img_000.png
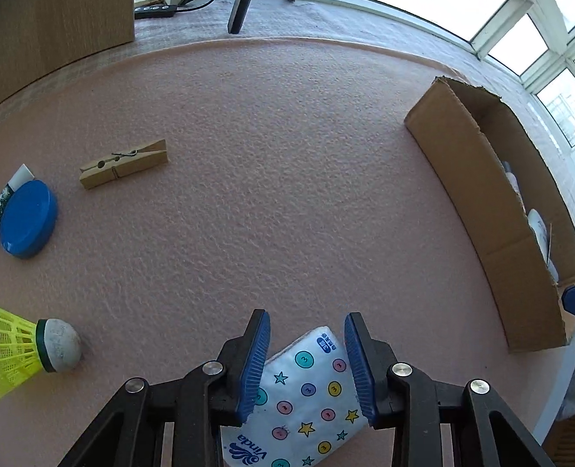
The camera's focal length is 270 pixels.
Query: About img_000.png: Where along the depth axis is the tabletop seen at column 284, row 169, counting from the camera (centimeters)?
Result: 17.0
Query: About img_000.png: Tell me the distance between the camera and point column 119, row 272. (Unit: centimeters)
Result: 12.1
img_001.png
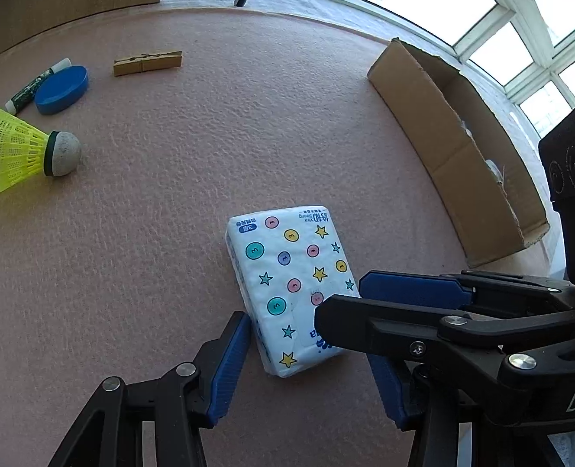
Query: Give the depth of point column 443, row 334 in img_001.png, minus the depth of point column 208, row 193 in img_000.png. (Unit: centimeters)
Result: -9.0
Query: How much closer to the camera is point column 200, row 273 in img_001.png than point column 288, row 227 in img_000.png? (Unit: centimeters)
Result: 2.5
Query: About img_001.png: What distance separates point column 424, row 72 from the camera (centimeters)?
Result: 20.0
